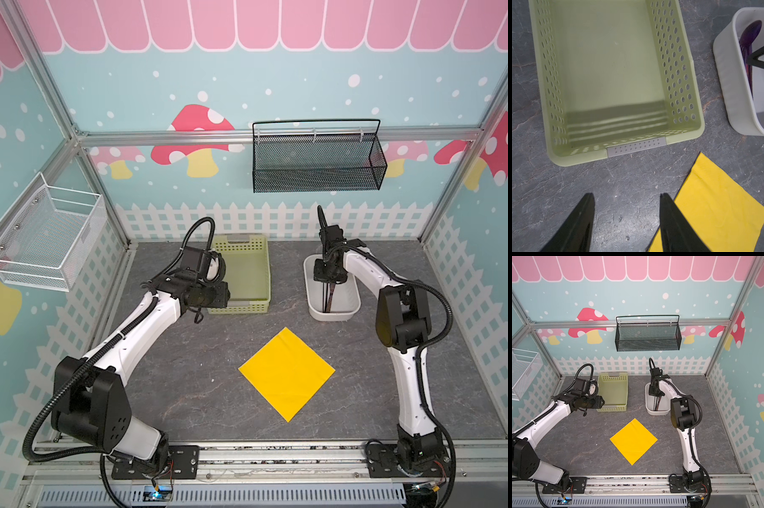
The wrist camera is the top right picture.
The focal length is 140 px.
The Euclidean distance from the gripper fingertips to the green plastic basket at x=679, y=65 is 21.4 centimeters.
